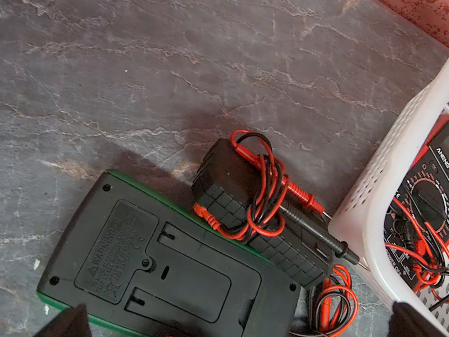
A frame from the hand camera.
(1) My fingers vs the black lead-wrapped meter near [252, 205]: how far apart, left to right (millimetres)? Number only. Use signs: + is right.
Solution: 11
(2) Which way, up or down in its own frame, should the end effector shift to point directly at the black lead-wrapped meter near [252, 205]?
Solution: down
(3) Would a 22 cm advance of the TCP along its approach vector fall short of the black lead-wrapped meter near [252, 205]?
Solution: No.
